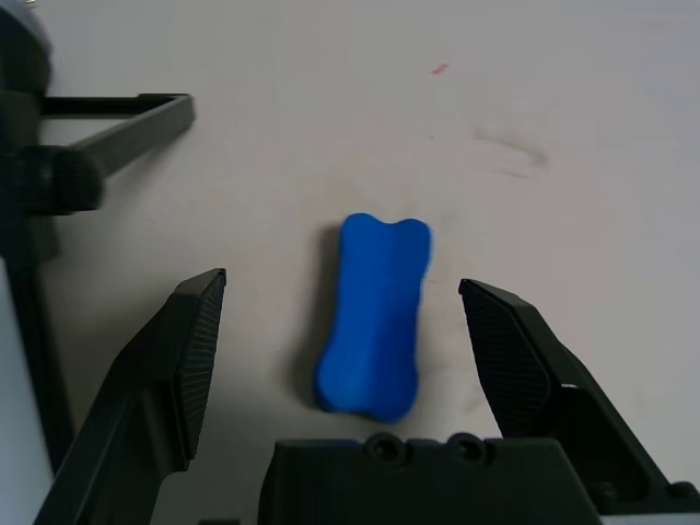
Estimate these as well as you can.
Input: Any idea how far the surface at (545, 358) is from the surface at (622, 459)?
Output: 2.3 cm
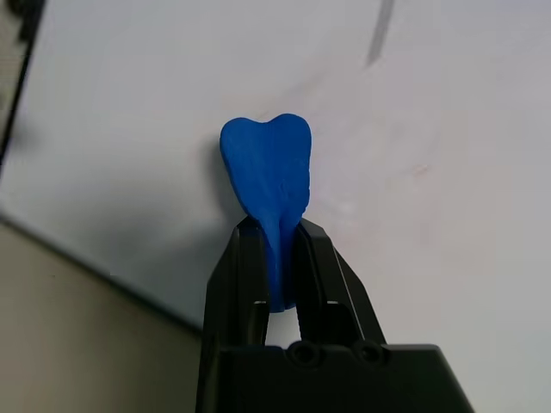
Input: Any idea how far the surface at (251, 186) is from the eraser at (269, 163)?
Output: 1.1 cm
